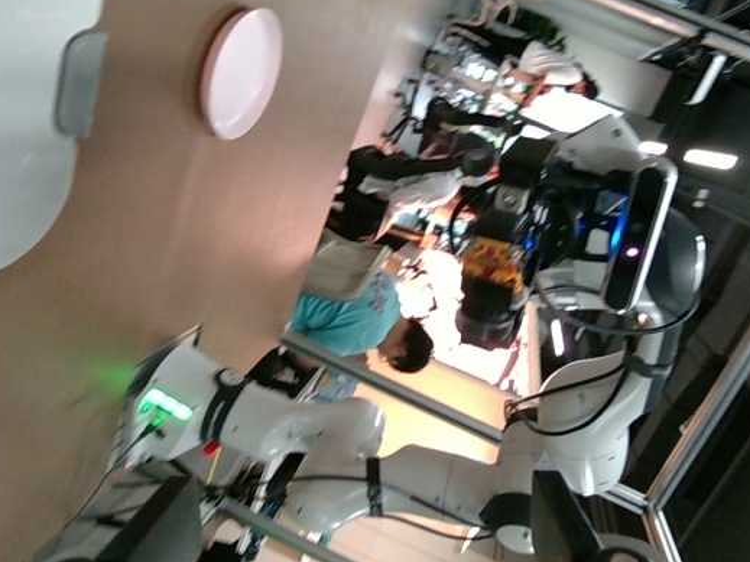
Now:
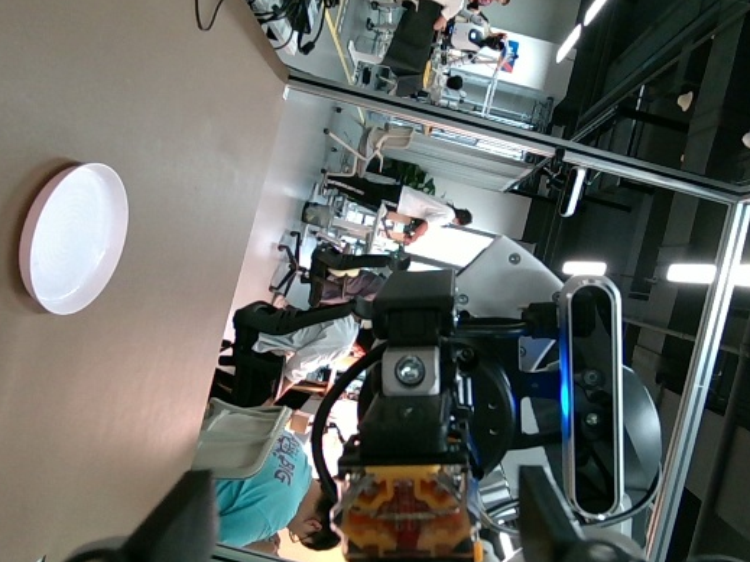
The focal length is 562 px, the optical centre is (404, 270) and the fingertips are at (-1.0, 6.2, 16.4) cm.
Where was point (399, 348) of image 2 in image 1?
[508, 185]
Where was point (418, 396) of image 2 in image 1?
[510, 213]
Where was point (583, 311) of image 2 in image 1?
[654, 184]
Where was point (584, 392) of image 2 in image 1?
[630, 234]
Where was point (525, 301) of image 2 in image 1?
[613, 166]
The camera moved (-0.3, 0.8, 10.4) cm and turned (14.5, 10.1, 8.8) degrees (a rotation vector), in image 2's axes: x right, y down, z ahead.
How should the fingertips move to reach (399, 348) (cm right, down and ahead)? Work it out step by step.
Match in image 1: (508, 185)
Lens distortion: too large to triangulate
Estimated depth ≈ 22.5 cm
Right of the camera = (x − centre x) × depth ÷ focal length = (399 − 404) × 22.5 ÷ 562 = -0.2 cm
Down from the camera = (y − centre y) × depth ÷ focal length = (348 − 270) × 22.5 ÷ 562 = 3.1 cm
Offset = (right, down, depth) − fingertips = (-0.2, 3.1, 22.5) − (-1.0, 6.2, 16.4) = (0.8, -3.1, 6.1) cm
Between the fingers? no
